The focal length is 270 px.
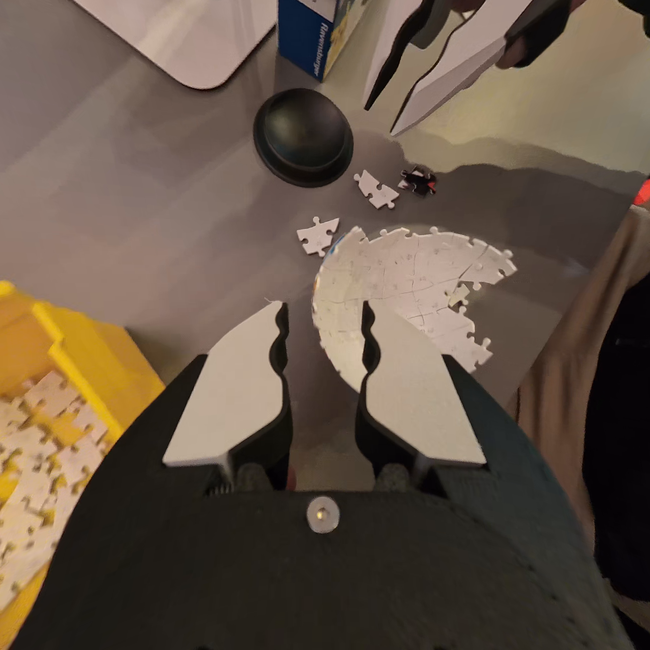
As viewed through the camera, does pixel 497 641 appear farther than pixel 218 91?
No

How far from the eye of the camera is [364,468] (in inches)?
9.80

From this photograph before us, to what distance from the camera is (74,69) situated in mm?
221

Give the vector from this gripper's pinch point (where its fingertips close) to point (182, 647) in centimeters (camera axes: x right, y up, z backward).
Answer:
(-1.9, -5.3, 10.7)

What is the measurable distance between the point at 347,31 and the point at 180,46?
0.15 metres

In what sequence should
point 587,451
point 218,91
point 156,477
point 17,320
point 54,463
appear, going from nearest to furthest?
point 156,477
point 17,320
point 54,463
point 218,91
point 587,451

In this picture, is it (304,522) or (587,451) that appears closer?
(304,522)

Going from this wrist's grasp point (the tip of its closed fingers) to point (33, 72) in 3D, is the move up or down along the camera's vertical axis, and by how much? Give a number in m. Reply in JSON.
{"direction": "up", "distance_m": 0.189}

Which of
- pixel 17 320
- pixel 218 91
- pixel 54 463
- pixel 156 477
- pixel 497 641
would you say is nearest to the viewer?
pixel 497 641

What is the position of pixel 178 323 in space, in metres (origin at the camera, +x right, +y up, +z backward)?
(-0.122, 0.001, -0.228)

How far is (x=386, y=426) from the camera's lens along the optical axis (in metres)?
0.07

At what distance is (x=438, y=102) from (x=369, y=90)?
43 millimetres

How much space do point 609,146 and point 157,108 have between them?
479mm

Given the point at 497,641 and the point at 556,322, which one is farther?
the point at 556,322

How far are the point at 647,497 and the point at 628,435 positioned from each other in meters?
0.05

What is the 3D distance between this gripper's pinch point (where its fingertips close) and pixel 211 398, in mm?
80

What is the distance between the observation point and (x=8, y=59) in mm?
213

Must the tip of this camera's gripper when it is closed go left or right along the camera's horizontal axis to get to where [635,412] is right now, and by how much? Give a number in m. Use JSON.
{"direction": "right", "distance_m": 0.289}

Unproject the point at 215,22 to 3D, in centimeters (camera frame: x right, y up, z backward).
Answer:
(-9.6, 26.5, -23.9)

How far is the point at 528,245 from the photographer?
0.954 ft

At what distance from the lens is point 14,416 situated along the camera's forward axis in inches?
7.80

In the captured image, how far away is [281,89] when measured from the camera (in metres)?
0.25

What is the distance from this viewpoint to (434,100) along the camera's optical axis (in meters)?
0.16

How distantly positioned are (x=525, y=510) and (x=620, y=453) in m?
0.33

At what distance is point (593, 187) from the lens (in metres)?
0.31

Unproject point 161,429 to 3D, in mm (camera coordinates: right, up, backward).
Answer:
(-40, -26, -68)

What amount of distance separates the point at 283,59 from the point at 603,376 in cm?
44.6
